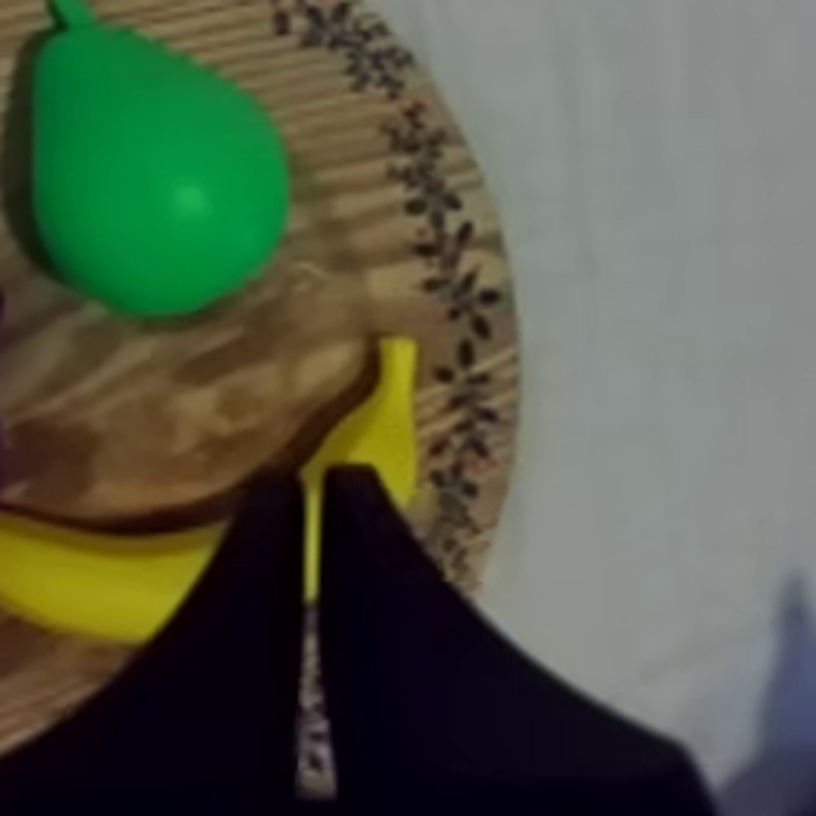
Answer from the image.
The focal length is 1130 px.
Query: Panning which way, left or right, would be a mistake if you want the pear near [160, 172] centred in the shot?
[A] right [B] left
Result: [A] right
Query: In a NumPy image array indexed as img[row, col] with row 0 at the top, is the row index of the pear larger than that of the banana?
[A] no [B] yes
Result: [A] no
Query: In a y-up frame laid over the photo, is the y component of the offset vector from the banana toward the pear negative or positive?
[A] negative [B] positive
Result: [B] positive
